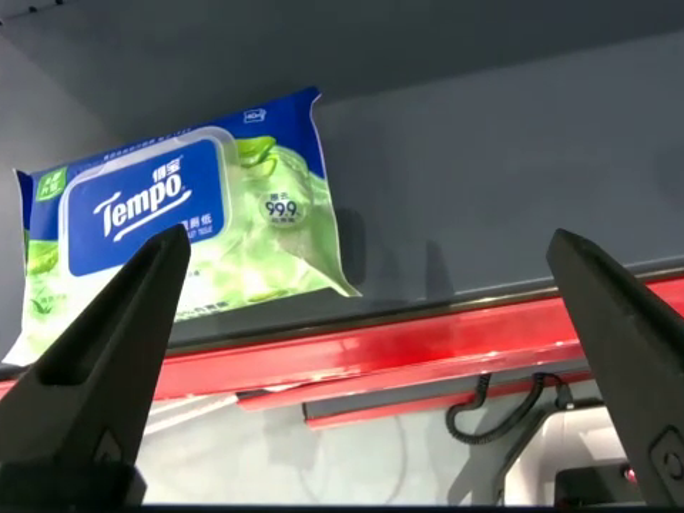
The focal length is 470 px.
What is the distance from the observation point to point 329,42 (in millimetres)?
305

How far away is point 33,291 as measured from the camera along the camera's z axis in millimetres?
254

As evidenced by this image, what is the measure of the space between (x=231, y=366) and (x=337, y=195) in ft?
0.393

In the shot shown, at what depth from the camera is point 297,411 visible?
3.811 ft

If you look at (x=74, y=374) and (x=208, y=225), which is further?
(x=208, y=225)

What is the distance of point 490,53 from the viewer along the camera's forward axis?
28.5cm

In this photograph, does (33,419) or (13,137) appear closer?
(33,419)

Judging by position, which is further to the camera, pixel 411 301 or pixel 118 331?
pixel 411 301

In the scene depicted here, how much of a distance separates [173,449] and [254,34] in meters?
1.147

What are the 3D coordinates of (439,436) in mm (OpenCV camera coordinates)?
(228, 423, 1095)

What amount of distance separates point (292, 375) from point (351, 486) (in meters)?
0.944

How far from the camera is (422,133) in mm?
277

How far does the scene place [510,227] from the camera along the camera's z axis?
25.6 cm

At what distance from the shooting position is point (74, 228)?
257 millimetres

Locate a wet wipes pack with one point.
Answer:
(181,214)

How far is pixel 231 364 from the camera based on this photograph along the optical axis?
27.6cm

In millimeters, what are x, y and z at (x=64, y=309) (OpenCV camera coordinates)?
(-148, 29, 247)

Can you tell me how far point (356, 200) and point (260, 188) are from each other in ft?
0.203
